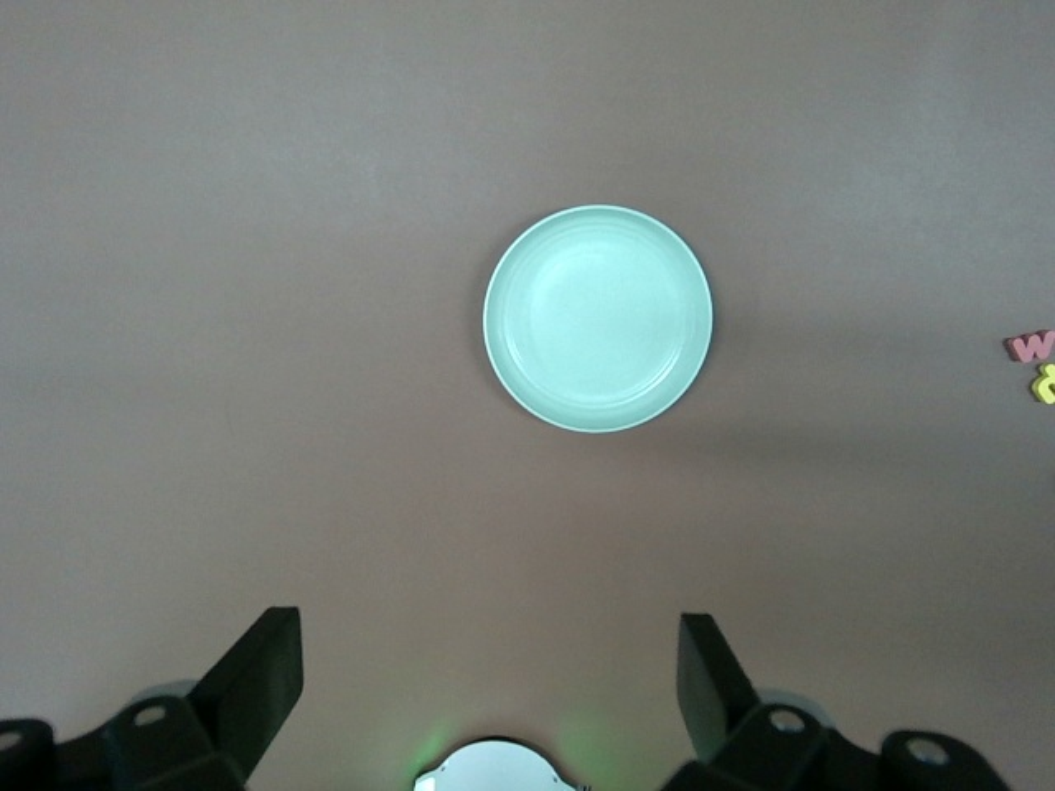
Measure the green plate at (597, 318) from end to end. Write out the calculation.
Actual size: about 20.0 cm
Opposite edges: (483, 318), (712, 318)
Size in pixels = 712 - 483 = 229 px
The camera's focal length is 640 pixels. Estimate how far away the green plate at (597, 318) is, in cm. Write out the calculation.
Distance = focal length * actual size / size in pixels = 640 * 20.0 / 229 = 55.9 cm
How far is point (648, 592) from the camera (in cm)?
65.4
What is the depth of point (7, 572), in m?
0.678
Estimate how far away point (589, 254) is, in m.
0.564
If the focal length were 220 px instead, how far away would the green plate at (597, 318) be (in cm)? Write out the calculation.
Distance = focal length * actual size / size in pixels = 220 * 20.0 / 229 = 19.2 cm
